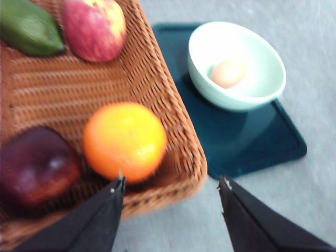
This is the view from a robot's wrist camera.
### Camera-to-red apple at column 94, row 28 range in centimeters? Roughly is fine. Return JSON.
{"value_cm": 26}

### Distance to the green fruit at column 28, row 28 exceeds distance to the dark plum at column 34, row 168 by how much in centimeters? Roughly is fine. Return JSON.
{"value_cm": 8}

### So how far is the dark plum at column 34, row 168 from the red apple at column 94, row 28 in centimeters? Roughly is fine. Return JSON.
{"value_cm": 16}

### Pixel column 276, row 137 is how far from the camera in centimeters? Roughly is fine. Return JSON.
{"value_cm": 34}

